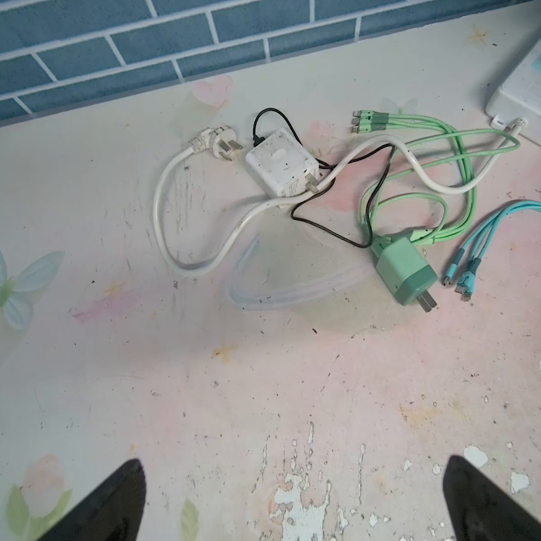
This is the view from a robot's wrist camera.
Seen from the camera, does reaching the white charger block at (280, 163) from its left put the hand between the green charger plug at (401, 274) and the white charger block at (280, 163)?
No
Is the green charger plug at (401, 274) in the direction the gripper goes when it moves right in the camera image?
Yes
